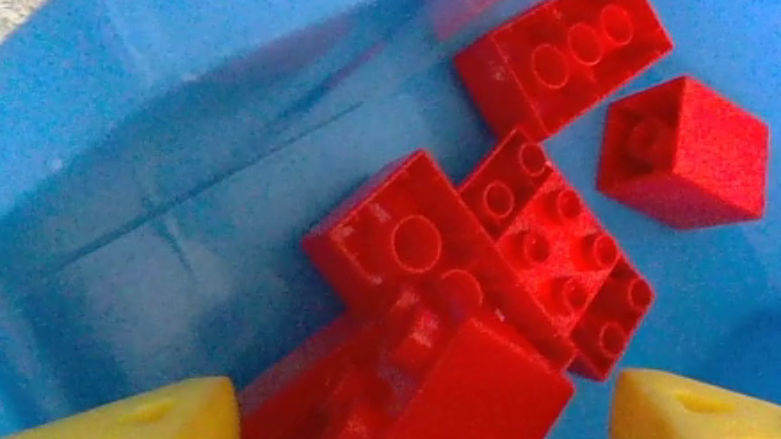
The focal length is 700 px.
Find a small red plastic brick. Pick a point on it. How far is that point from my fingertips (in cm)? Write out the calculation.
Where the fingertips would meet: at (426, 407), depth ≈ 9.3 cm
Small red plastic brick: at (684, 151), depth ≈ 19.5 cm
Forward = object depth − fingertip depth = 19.5 − 9.3 = 10.2 cm
Right of the fingertips ≈ 7.4 cm
Down from the fingertips ≈ -3.3 cm
Total distance = √(forward² + right² + down²) = √(10.2² + 7.4² + (-3.3)²) = 13.0 cm
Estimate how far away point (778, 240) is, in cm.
23.2
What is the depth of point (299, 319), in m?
0.162
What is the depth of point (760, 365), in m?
0.205
